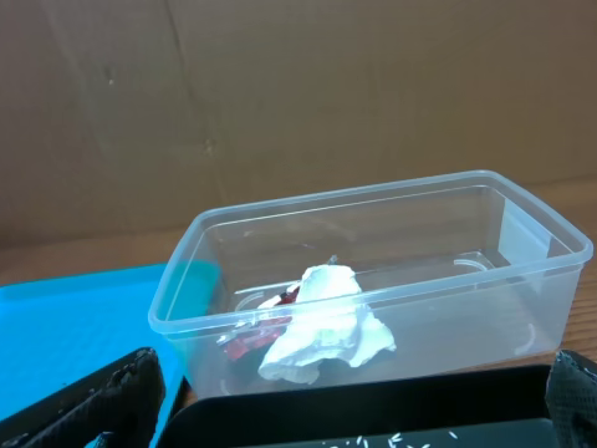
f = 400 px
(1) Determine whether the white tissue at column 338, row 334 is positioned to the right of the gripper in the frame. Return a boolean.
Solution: false
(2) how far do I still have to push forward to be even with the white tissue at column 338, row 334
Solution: 15.6 cm
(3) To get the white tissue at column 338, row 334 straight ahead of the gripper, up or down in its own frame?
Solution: down
